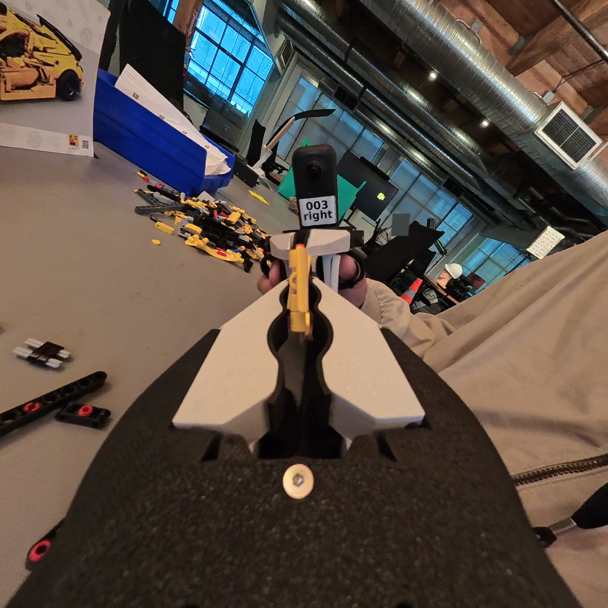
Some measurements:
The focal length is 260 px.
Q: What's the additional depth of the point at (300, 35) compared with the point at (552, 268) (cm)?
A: 429.7 centimetres
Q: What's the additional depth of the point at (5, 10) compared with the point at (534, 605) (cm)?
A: 21.9 centimetres
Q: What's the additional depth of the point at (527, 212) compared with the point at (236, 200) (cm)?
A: 396.6 centimetres
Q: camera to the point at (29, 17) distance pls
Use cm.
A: 27.5 centimetres
